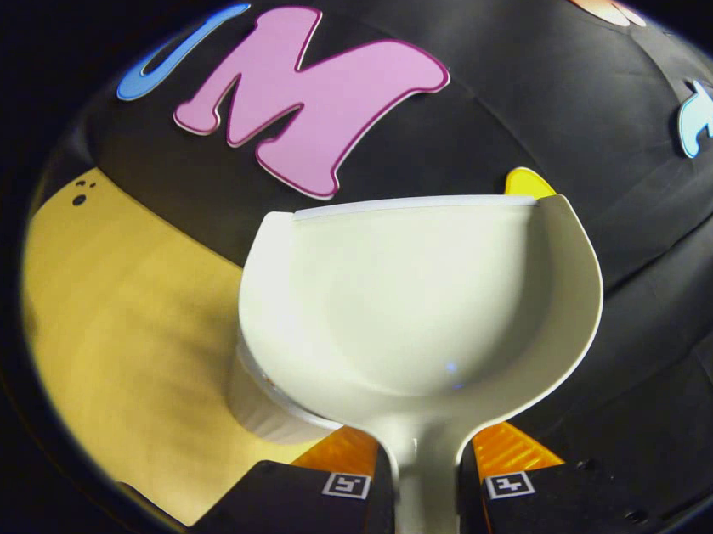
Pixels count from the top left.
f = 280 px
Input: In this image, which is closer: the surface at 404,273 or the surface at 435,100?
Output: The surface at 404,273
Input: Is the surface at 248,128 located more distant from the camera compared to the surface at 397,353? True or false?
Output: True
Input: Is the distance from the camera to the surface at 505,109 greater than the distance to the surface at 463,252? True or false?
Output: True
Input: How far from the camera would you say the surface at 352,367 is?
Output: About 14.2 cm
